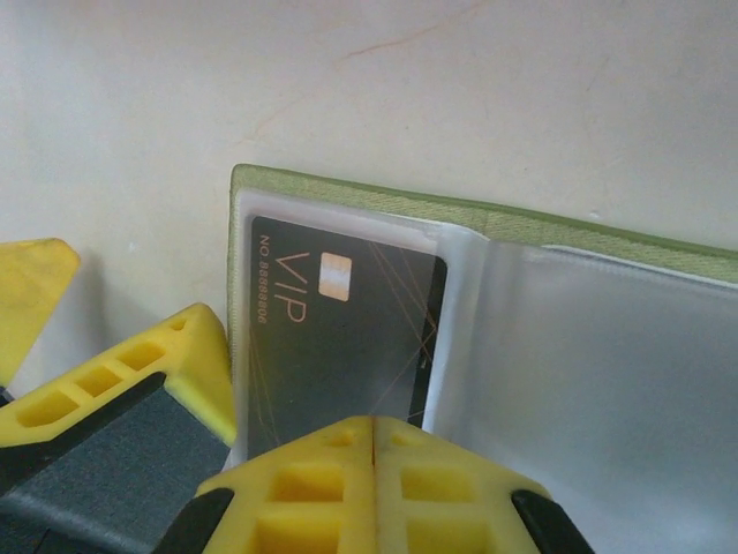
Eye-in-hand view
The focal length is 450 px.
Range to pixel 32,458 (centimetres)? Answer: 8.9 cm.
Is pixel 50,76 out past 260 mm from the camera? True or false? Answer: False.
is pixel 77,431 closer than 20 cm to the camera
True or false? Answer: True.
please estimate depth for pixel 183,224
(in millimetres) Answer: 165 mm.
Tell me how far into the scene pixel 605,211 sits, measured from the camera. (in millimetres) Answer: 89 mm.
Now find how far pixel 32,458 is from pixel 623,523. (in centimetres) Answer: 12.1 cm.
